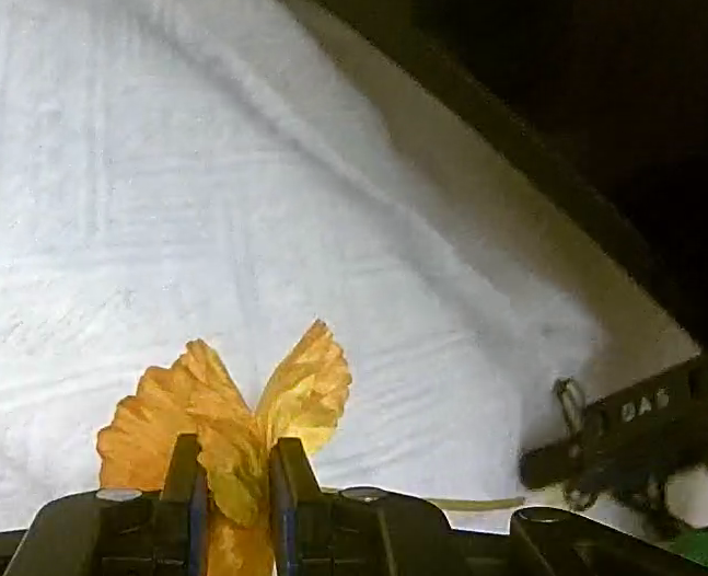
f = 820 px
What is the depth value of the surface at <524, 538> (m)?
Answer:
Approx. 0.090 meters.
How much distance separates the camera from the surface at <3, 85> (m)?
Answer:
Approx. 0.236 meters.
Say the depth of the surface at <596, 377>. Report lengths in m.
Answer:
Approx. 0.400 meters.
What's the distance to the surface at <638, 268> from the camera position (m)?
Answer:
Approx. 0.380 meters.
Which is more close to camera, the surface at <349, 147> or the surface at <519, 255>?
Answer:
The surface at <349, 147>.
Tell me how far into the scene the surface at <660, 66> sits, measured from the camera. Report lengths in m.
Answer:
Approx. 0.331 meters.
